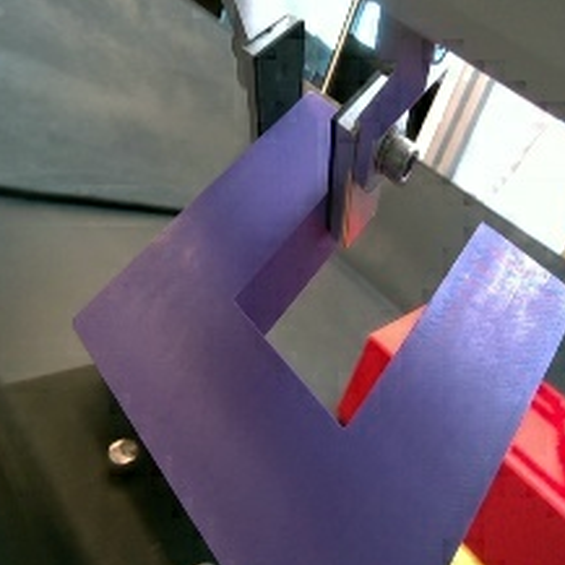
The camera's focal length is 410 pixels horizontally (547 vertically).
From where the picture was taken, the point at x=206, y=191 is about 7.4 in away.
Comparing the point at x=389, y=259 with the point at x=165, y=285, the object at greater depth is the point at x=389, y=259.
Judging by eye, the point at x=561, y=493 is 10.4 in from the camera.
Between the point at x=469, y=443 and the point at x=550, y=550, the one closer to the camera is the point at x=469, y=443.
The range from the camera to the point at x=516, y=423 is 5.4 in.
